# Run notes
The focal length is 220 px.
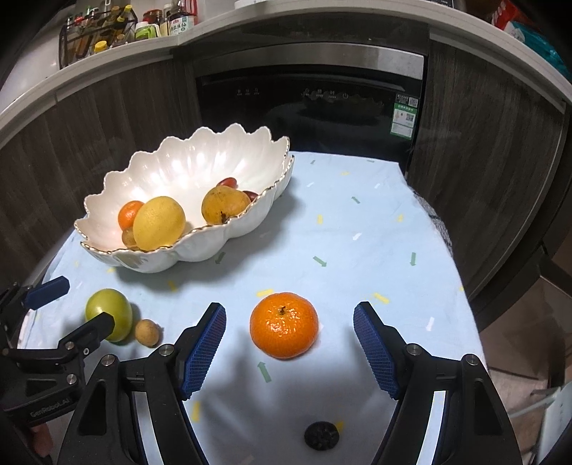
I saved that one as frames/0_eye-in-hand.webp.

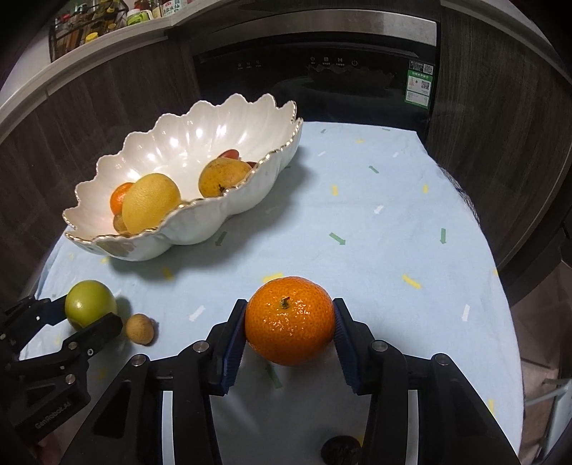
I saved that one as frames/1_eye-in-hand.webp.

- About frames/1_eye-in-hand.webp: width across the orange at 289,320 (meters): 0.042
